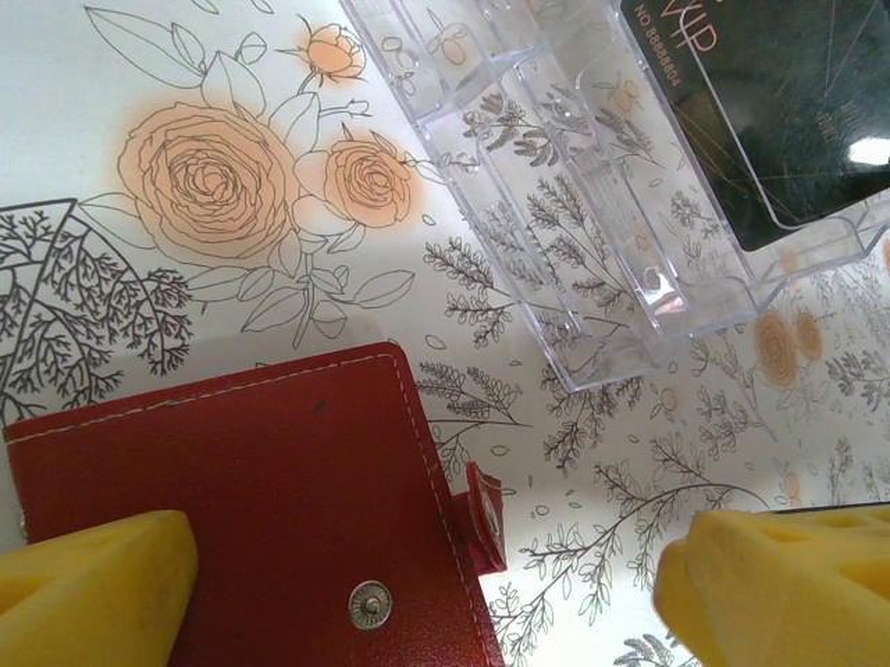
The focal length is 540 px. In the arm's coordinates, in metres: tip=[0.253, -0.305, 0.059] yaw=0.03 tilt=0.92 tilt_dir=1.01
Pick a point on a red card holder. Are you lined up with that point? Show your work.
Red card holder: pixel (301, 468)
Where the gripper would land if lowered straight down: (393, 525)
Gap right in the picture: about -0.019 m
Gap up in the picture: about 0.012 m
Picture right, in the arm's axes = (cos(yaw), sin(yaw)) = (cos(0.03), sin(0.03)) = (1.000, 0.030)
Picture up, in the arm's axes = (-sin(yaw), cos(yaw)) = (-0.030, 1.000)
Move = gap right * picture right + gap up * picture up = -0.019 * (1.000, 0.030) + 0.012 * (-0.030, 1.000) = (-0.019, 0.011) m
New position = tip + move = (0.253, -0.305) + (-0.019, 0.011) = (0.234, -0.294) m
Length of the move = sqrt((-0.019)^2 + 0.011^2) = 0.022 m
Lined up (within 0.02 m)? 0.022 >= 0.02, so no
